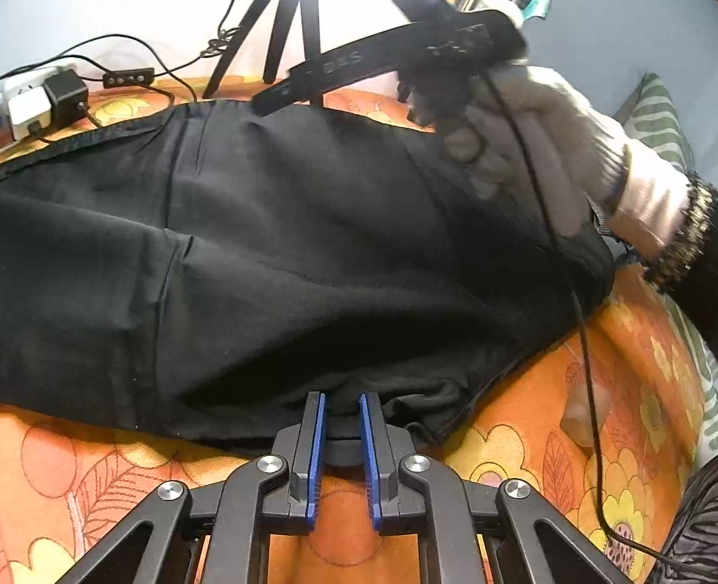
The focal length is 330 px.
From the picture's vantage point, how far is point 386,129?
0.279 m

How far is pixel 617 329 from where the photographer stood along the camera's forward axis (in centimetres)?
26.7

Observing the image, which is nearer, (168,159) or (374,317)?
(374,317)

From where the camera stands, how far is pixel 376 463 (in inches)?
3.07

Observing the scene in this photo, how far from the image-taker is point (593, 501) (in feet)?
0.447

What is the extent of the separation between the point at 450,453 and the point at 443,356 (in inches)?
1.86

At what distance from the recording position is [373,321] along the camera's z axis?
0.463ft

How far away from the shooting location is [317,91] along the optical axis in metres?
0.149

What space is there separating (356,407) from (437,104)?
0.160 m

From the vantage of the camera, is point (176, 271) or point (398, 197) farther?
point (398, 197)

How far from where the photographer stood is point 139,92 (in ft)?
0.832

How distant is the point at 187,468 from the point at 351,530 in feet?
0.218

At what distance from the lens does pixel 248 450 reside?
10.8cm

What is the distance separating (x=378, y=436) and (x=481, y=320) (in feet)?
0.336

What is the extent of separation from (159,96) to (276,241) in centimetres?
27.0

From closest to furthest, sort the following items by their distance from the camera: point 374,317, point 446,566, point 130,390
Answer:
point 446,566, point 130,390, point 374,317

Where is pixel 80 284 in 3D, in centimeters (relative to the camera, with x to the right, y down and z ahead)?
(-12.3, -0.6, 10.5)

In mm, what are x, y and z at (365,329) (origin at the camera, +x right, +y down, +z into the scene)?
(3, 16, 139)

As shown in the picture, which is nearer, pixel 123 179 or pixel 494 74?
pixel 494 74

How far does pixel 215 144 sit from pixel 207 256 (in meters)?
0.107

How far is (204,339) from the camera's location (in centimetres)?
11.5

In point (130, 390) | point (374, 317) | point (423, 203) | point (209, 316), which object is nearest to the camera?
point (130, 390)

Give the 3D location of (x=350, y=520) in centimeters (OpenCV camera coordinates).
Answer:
(-0.2, 8.7, 10.2)
